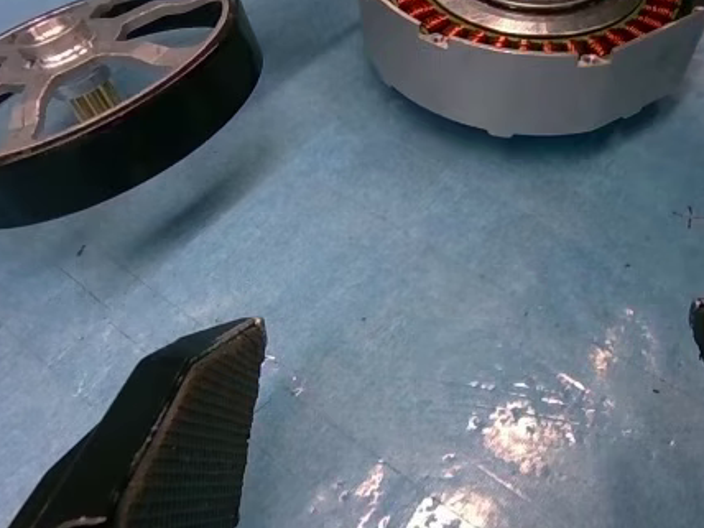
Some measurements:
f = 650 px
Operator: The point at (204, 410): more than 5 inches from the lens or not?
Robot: no
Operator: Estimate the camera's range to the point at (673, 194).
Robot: 6.1 inches
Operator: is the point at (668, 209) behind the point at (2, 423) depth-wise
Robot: yes
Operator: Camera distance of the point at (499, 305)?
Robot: 5.5 inches
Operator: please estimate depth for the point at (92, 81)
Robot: 5.6 inches
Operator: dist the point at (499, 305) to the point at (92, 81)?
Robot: 3.9 inches
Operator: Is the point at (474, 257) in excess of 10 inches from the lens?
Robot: no
